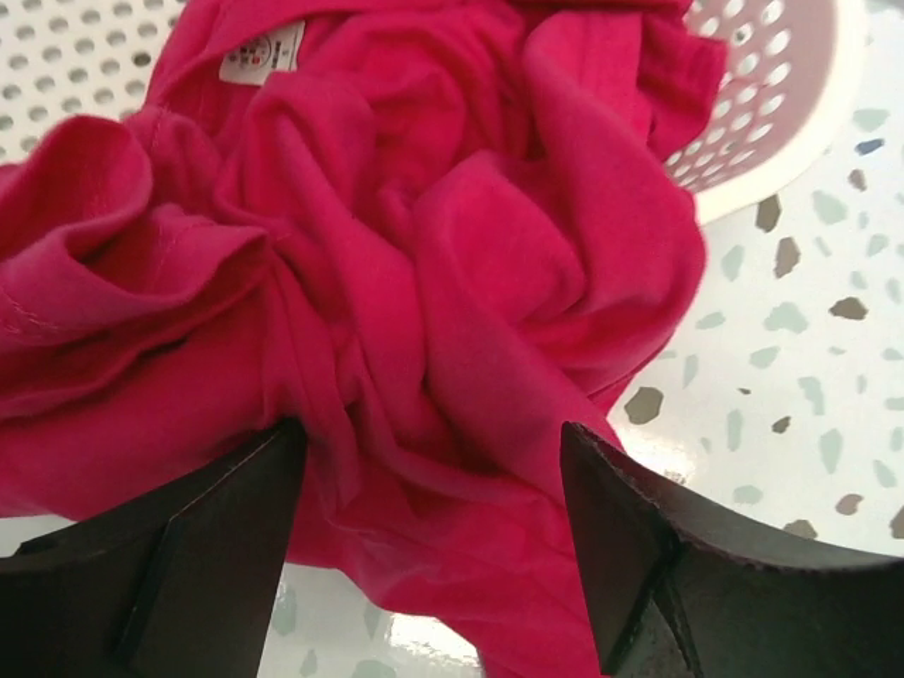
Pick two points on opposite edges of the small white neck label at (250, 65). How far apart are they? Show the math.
True size: about 3.2 cm
Edges: (222, 80), (299, 41)
Apparent size = sqrt((299 - 222)^2 + (80 - 41)^2) = 86 px
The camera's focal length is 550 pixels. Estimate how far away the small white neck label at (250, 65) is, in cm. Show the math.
Distance = focal length * true size / apparent size = 550 * 3.2 / 86 = 20.5 cm
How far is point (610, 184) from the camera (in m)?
0.143
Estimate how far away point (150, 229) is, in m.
0.119
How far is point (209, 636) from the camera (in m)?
0.091
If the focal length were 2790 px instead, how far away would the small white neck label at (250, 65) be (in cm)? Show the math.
Distance = focal length * true size / apparent size = 2790 * 3.2 / 86 = 103.8 cm
